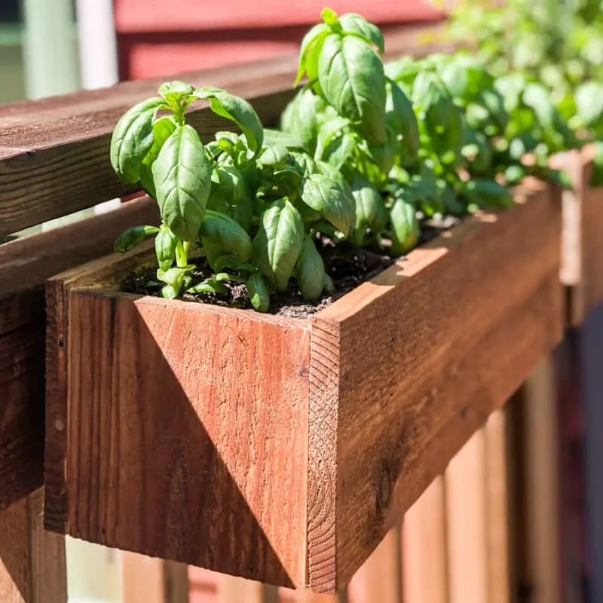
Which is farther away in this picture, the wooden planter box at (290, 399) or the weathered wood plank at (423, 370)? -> Of the wooden planter box at (290, 399) and the weathered wood plank at (423, 370), the more distant from the viewpoint is the weathered wood plank.
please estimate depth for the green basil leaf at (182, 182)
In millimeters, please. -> The green basil leaf at (182, 182) has a depth from the camera of 948 millimeters.
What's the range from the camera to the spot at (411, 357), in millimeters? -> The z-distance from the camera to the spot at (411, 357) is 1073 millimeters.
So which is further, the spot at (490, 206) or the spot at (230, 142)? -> When the spot at (490, 206) and the spot at (230, 142) are compared by camera distance, the farther is the spot at (490, 206).
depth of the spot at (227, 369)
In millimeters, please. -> The camera sees the spot at (227, 369) at a depth of 957 millimeters.
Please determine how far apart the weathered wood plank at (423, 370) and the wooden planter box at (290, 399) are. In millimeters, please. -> From the weathered wood plank at (423, 370) to the wooden planter box at (290, 399) it is 180 millimeters.
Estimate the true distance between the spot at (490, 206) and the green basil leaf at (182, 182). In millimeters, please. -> The distance of the spot at (490, 206) from the green basil leaf at (182, 182) is about 473 millimeters.
